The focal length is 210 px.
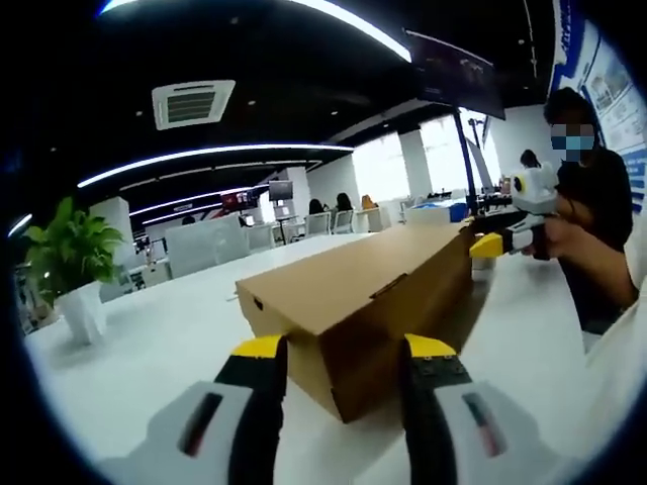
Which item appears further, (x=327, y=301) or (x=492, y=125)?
(x=492, y=125)

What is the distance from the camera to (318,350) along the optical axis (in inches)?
3.68

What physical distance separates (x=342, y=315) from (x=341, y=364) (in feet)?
0.090

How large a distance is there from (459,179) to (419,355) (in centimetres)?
479.9

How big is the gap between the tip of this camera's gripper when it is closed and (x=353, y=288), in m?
0.028

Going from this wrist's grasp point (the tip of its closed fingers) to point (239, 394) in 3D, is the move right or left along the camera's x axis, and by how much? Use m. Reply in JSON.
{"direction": "left", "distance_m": 0.031}

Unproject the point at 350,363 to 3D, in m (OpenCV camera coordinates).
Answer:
(0.006, 0.065, 0.105)

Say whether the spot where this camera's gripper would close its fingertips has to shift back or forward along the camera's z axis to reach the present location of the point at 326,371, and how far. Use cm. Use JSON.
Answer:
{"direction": "back", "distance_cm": 2.9}

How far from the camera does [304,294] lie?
138 mm

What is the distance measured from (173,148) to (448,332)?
4.251m

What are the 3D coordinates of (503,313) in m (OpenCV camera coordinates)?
(0.197, 0.081, 0.188)

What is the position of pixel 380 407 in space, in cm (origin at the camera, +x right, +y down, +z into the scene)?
(3.2, 12.3, 12.4)

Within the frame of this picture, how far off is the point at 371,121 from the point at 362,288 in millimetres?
4884

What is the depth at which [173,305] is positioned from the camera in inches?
16.50

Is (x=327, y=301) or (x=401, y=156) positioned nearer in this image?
(x=327, y=301)

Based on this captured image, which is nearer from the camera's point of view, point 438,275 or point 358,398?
point 358,398

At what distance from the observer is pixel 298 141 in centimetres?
454.7

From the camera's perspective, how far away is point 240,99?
2.258 meters

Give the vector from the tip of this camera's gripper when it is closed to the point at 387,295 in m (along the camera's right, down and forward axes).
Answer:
(0.032, -0.020, 0.001)

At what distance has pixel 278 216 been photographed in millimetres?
3814

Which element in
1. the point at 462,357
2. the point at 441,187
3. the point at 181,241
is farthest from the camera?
the point at 441,187

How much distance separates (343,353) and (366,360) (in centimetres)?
2.4

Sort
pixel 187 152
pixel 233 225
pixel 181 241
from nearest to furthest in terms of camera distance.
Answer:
pixel 181 241 → pixel 233 225 → pixel 187 152

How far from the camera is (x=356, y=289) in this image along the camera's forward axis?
133 mm

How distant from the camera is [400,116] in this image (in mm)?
4137

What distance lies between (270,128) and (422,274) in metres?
4.306

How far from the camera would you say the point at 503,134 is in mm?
2833
